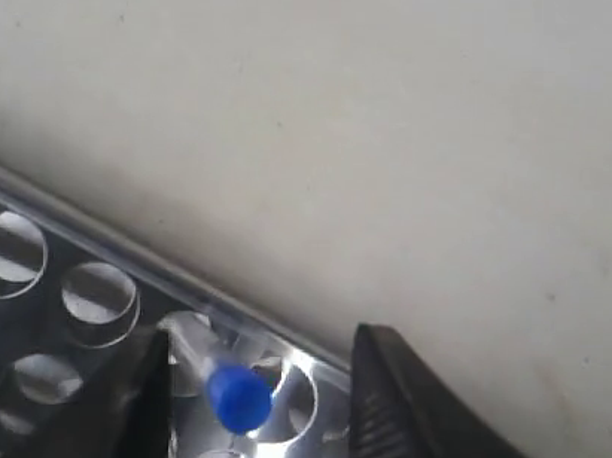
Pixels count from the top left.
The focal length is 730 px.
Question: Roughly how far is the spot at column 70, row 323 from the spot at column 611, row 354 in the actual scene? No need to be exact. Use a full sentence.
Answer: The estimated distance from the spot at column 611, row 354 to the spot at column 70, row 323 is 223 mm.

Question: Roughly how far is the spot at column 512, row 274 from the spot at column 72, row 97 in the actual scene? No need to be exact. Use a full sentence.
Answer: The estimated distance from the spot at column 72, row 97 to the spot at column 512, row 274 is 183 mm.

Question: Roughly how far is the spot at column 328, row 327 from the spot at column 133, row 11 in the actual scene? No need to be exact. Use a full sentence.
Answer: The estimated distance from the spot at column 133, row 11 to the spot at column 328, row 327 is 139 mm.

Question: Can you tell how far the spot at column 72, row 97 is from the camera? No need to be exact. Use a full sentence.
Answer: The spot at column 72, row 97 appears at a camera distance of 258 mm.

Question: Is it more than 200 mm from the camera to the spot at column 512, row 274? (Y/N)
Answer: Y

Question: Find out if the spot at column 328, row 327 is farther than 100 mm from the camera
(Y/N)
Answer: Y

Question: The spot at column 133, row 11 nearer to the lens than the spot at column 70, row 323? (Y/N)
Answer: N

